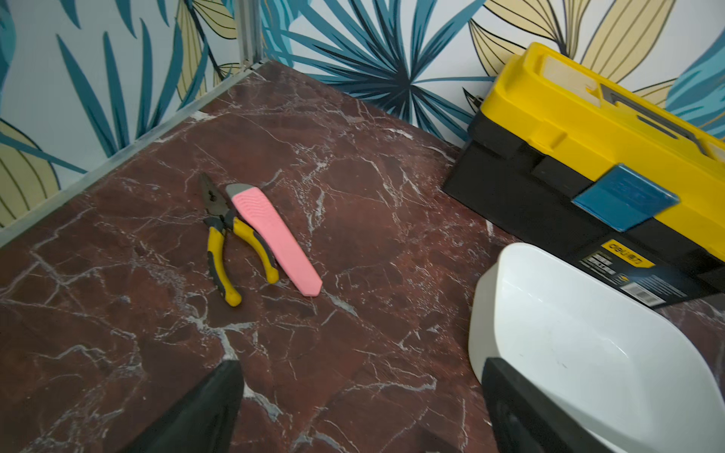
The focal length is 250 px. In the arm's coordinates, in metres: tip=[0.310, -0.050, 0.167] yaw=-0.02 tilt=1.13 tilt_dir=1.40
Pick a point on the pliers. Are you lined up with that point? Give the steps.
Pliers: at (222, 219)
Where the gripper would land if lowered straight down: (306, 400)
Offset right in the picture: about -0.112 m
Offset up in the picture: about 0.154 m
Picture right, in the arm's axes = (cos(yaw), sin(yaw)) = (cos(-0.02), sin(-0.02)) = (1.000, -0.020)
Picture up, in the arm's axes = (-sin(yaw), cos(yaw)) = (0.020, 1.000)
Move = offset right * picture right + offset up * picture up = -0.112 * (1.000, -0.020) + 0.154 * (0.020, 1.000) = (-0.109, 0.156) m
New position = tip + move = (0.310, -0.050) + (-0.109, 0.156) = (0.201, 0.106) m
Distance to move = sqrt((-0.109)^2 + 0.156^2) = 0.190 m
Lined up (within 0.02 m)? 0.190 >= 0.02, so no
